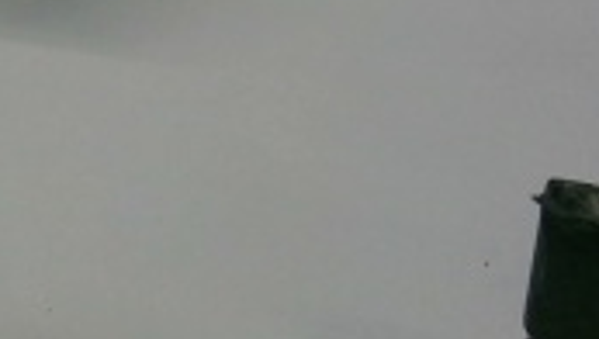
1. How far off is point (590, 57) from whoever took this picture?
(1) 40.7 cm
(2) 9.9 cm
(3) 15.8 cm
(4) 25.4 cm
4
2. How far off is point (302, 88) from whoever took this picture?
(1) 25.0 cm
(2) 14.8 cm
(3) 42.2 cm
1
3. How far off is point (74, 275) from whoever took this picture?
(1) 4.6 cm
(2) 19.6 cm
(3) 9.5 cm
2
